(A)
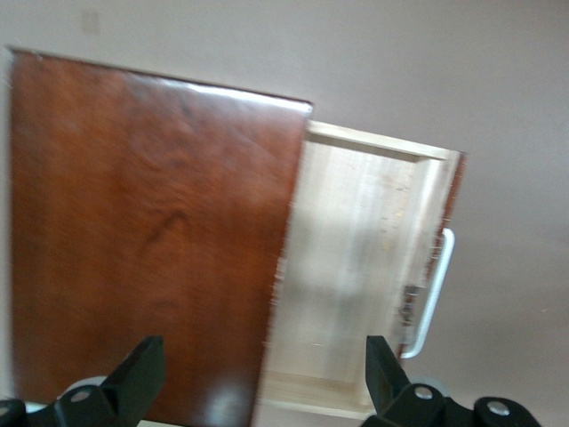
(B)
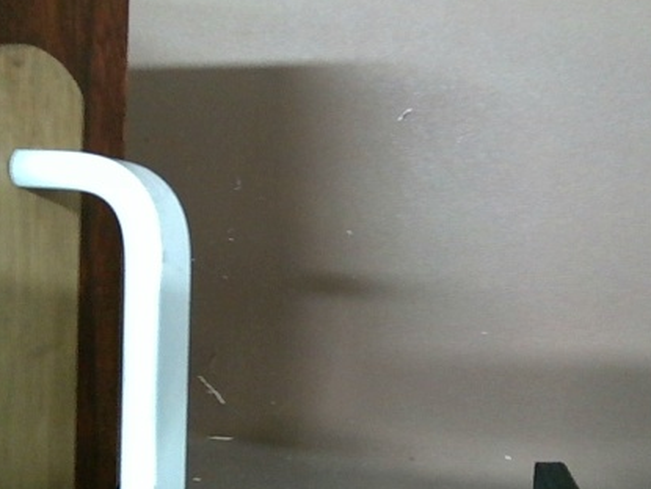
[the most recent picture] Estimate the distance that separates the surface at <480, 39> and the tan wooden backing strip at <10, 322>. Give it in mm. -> That's roughly 200 millimeters.
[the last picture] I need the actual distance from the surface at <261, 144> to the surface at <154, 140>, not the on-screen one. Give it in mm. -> Best guess: 53 millimeters.
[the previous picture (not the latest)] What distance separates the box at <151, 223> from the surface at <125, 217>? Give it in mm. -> They're about 24 millimeters apart.
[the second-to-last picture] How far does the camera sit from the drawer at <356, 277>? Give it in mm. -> About 416 millimeters.
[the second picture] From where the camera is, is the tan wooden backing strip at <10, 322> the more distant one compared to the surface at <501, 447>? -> No.
